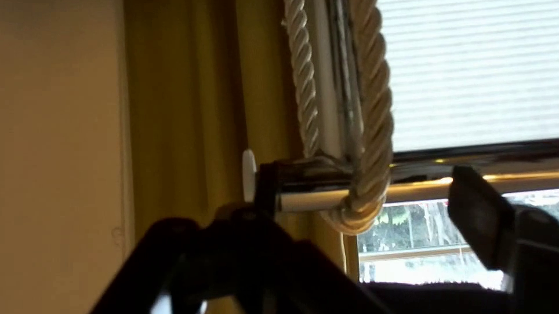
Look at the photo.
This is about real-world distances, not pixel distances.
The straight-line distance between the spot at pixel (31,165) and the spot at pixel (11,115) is one hundred forty-nine millimetres.
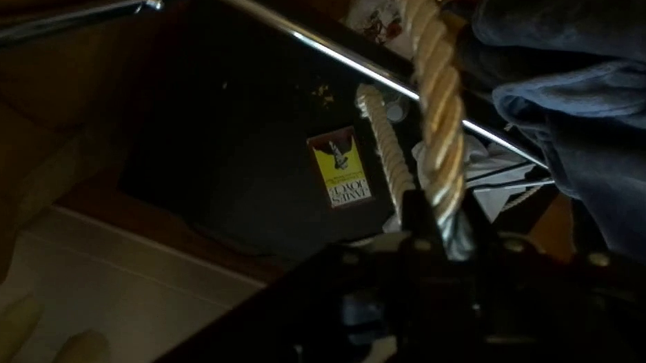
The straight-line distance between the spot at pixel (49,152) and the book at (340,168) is six hundred ten millimetres.
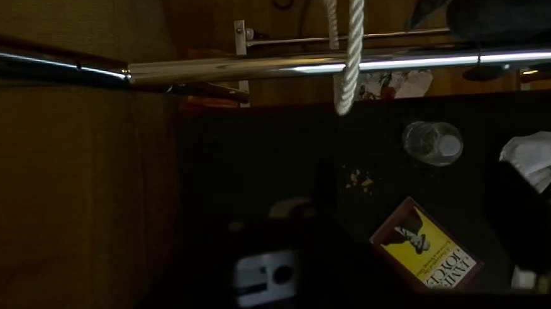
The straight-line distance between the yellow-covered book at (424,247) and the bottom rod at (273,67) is five hundred ninety-nine millimetres.
